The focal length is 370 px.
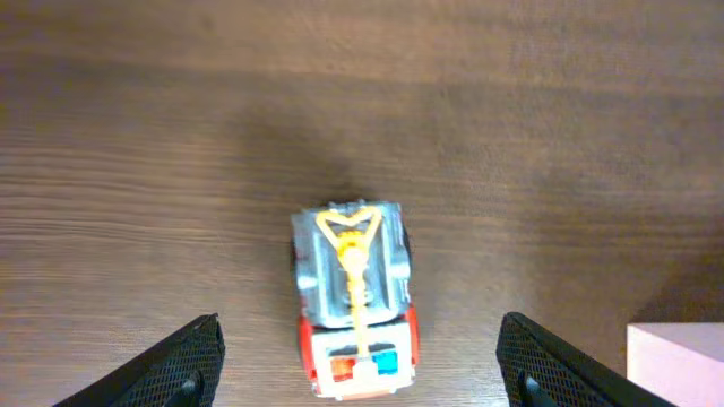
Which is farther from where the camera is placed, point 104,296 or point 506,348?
point 104,296

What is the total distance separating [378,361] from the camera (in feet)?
0.503

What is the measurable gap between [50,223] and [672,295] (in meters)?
0.383

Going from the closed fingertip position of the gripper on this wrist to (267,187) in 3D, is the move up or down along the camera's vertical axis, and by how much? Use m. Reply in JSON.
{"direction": "up", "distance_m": 0.044}

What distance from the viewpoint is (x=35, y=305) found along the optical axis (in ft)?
0.693

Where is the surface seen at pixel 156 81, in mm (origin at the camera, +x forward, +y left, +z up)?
(217, 123, 73)

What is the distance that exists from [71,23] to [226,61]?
0.093 m

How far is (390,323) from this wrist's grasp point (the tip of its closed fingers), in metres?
0.070

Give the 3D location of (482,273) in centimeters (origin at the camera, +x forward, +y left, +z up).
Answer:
(22.6, -7.3, -4.2)

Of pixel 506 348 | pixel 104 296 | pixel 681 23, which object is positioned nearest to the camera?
pixel 506 348

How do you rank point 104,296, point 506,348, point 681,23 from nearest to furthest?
point 506,348
point 104,296
point 681,23

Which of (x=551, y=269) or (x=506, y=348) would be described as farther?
(x=551, y=269)

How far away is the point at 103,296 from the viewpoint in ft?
0.700

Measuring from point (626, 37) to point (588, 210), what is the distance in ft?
0.374

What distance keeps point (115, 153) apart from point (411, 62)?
18.5 cm

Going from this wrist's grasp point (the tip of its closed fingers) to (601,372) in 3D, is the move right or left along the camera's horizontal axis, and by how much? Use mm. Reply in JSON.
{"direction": "right", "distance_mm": 42}

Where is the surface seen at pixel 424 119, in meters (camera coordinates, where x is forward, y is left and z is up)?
(0.225, -0.038, 0.052)

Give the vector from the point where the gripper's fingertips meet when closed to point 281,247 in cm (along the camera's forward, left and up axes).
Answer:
(12.4, 4.8, 0.8)

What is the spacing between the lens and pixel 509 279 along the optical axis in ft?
0.743

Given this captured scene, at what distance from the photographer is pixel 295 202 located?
22.0 cm

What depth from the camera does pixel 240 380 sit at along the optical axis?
0.712 ft

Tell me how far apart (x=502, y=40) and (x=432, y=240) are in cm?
13.3

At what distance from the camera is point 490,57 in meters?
0.228

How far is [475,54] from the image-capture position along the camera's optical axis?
227mm

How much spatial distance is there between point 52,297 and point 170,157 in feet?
0.348

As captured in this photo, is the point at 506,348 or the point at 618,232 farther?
the point at 618,232

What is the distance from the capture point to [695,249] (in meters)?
0.232
